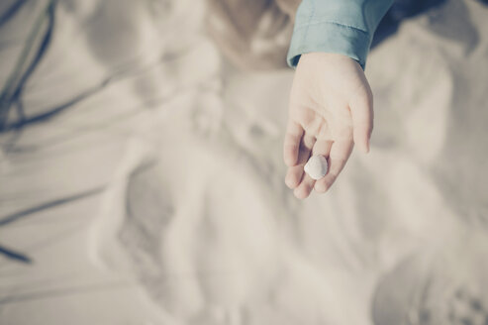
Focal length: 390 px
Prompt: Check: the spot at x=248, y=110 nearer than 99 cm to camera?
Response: Yes

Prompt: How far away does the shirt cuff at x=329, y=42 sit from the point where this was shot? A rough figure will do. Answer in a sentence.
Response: Its depth is about 36 cm.

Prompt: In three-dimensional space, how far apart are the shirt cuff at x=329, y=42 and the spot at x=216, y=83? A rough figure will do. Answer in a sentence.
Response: It's about 16 cm.

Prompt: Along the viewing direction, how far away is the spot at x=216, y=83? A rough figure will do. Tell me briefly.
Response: Somewhere near 48 cm.

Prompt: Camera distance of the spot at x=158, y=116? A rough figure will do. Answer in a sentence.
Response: I'd say 47 cm.

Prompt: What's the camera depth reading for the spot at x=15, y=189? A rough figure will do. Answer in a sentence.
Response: The depth is 45 cm.

